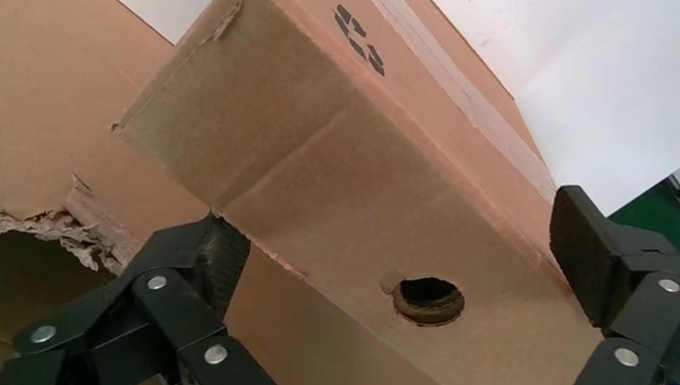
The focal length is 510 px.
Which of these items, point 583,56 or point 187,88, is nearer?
point 187,88

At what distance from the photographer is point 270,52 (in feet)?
0.34

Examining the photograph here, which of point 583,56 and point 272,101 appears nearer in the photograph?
point 272,101

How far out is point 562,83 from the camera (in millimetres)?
372

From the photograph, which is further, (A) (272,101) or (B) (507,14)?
(B) (507,14)

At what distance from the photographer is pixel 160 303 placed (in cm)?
10.5

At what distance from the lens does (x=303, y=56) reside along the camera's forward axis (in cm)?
10.4

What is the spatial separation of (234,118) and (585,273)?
97 millimetres

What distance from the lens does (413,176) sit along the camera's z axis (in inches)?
4.68

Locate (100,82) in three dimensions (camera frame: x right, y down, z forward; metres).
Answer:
(-0.125, -0.058, 0.273)

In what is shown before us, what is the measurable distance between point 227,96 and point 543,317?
0.10m

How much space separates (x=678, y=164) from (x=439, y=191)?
0.40 m

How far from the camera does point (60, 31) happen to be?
27.4 cm

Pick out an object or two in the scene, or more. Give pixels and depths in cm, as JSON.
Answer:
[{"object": "small box", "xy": [343, 162], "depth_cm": 11.8}]

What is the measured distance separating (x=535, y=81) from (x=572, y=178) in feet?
0.34

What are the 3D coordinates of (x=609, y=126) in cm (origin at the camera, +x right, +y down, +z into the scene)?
(21.7, -5.3, 39.5)

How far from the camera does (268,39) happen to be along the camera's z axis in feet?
0.34

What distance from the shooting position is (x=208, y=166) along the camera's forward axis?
123mm
